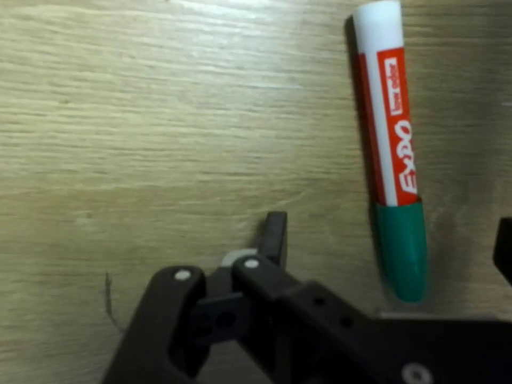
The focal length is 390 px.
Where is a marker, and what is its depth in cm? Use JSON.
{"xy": [377, 16], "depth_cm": 14.8}
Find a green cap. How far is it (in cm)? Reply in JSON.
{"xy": [400, 224], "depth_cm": 17.3}
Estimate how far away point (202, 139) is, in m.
0.156
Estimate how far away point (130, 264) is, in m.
0.160
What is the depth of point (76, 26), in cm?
13.7
